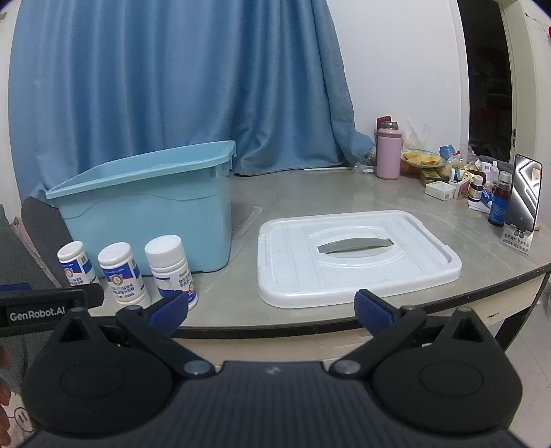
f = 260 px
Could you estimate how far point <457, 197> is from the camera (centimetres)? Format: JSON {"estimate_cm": 58.1}
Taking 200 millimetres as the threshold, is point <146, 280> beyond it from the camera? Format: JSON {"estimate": true}
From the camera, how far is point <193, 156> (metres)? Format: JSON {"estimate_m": 0.470}
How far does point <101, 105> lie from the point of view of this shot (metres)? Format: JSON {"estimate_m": 0.758}
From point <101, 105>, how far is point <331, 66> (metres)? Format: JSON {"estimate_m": 0.888}
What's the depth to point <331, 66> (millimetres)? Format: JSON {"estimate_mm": 732}
